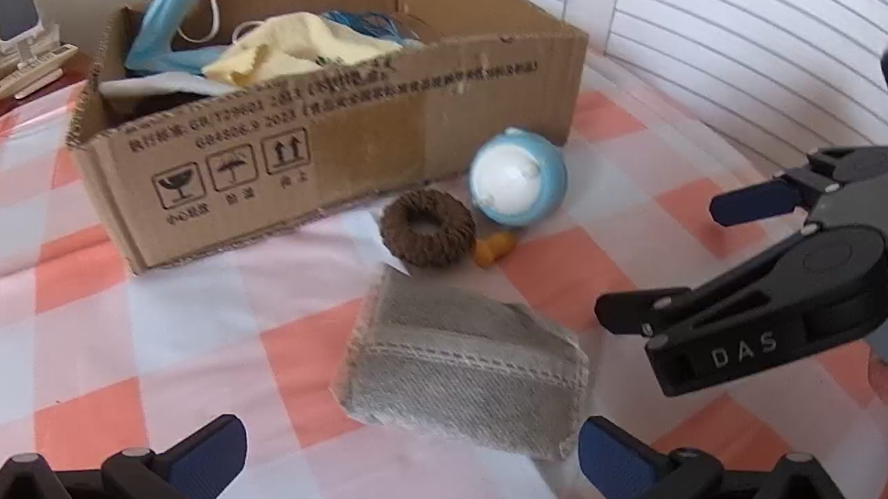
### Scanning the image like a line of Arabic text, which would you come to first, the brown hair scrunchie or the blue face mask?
the brown hair scrunchie

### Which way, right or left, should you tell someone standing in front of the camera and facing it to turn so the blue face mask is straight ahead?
right

